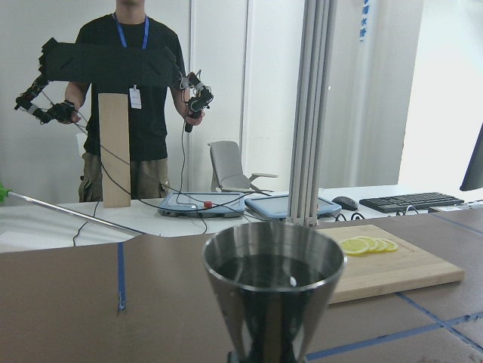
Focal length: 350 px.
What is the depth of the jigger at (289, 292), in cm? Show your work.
Physical span: about 6.3 cm
Opposite edges: (213, 292), (332, 292)
Span in the image = 332 - 213 = 119 px
Distance = focal length * physical span / span in the image = 350 * 6.3 / 119 = 18.5 cm
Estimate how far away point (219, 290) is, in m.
0.186
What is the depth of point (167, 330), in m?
0.434
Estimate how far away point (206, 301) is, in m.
0.500
